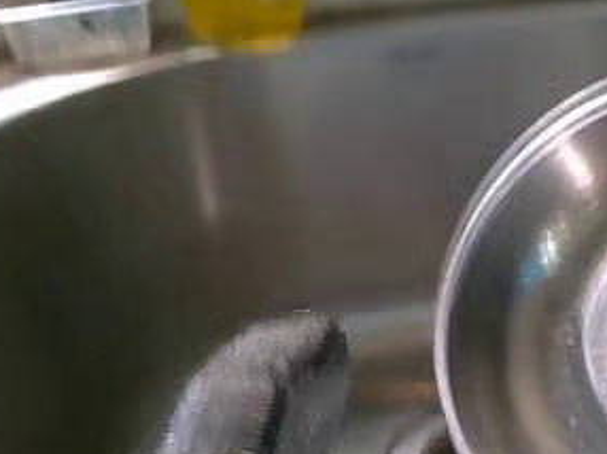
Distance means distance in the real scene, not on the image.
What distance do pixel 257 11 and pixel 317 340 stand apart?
1.394 feet

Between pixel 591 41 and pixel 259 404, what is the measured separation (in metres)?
0.456

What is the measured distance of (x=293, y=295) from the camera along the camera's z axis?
538 mm

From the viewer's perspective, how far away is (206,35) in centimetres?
50.3

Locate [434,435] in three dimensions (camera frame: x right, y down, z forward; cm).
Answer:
(7.2, 11.6, 46.8)

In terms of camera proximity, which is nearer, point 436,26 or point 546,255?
point 546,255

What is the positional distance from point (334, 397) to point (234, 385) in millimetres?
22

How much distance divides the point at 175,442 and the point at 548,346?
21.5cm

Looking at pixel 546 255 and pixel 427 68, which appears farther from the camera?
pixel 427 68

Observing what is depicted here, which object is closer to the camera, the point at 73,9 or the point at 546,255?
the point at 546,255

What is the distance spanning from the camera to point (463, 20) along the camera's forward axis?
1.638 ft

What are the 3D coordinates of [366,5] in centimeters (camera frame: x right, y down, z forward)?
(4.0, -13.8, 54.7)

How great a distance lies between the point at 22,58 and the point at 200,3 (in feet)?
0.325

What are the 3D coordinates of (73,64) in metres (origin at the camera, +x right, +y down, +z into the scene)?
(-0.122, -0.087, 0.498)

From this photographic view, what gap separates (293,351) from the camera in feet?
0.278

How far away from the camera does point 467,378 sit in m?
0.259

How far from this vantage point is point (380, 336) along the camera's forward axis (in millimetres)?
537

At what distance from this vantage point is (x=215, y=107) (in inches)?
19.67

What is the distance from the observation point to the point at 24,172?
1.379 feet

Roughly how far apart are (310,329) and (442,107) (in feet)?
1.421

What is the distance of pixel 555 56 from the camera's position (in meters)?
0.490
